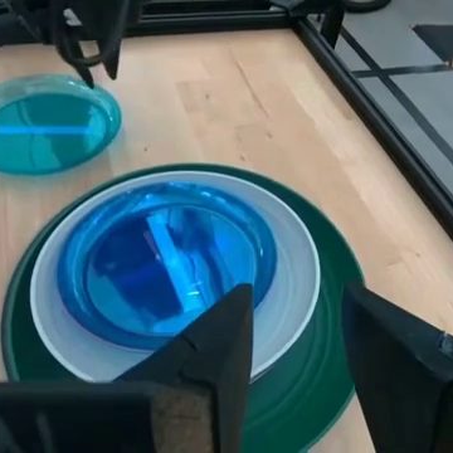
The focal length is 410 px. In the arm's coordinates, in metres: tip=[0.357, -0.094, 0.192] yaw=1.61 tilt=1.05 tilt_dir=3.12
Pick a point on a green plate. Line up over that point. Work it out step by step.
Green plate: pixel (300, 395)
Spot straight below the gripper: below the picture
Gap right in the picture: about 0.035 m
Gap up in the picture: about 0.026 m
Picture right, in the arm's axes = (cos(yaw), sin(yaw)) = (cos(1.61), sin(1.61)) = (-0.039, 0.999)
Picture up, in the arm's axes = (-sin(yaw), cos(yaw)) = (-0.999, -0.039)
Move = gap right * picture right + gap up * picture up = 0.035 * (-0.039, 0.999) + 0.026 * (-0.999, -0.039) = (-0.027, 0.034) m
Goal = tip + move = (0.357, -0.094) + (-0.027, 0.034) = (0.330, -0.060) m
Distance to move = sqrt((-0.027)^2 + 0.034^2) = 0.043 m
Lined up to begin with (within 0.02 m)? 0.043 >= 0.02, so no
